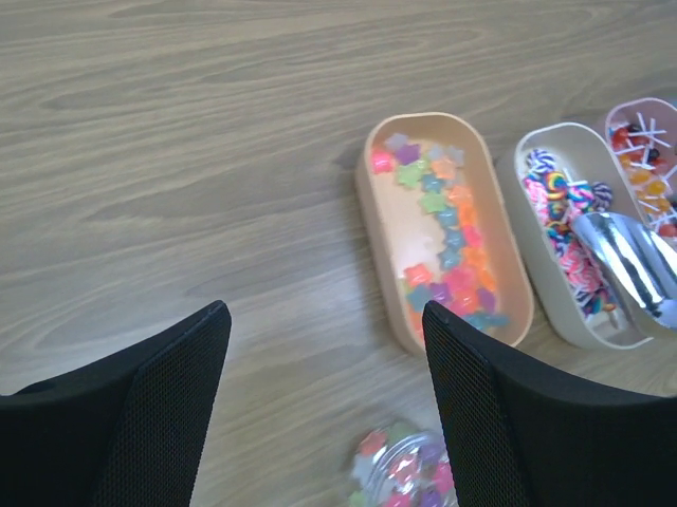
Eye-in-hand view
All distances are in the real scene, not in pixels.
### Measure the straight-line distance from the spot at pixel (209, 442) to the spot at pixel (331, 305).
~126 millimetres.

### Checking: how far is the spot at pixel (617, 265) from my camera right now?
~317 millimetres.

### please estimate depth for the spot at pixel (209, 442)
~277 millimetres.

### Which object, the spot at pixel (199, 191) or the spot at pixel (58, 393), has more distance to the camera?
The spot at pixel (199, 191).

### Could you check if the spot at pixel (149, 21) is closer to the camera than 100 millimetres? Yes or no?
No.

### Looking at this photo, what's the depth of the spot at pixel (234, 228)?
~313 millimetres.

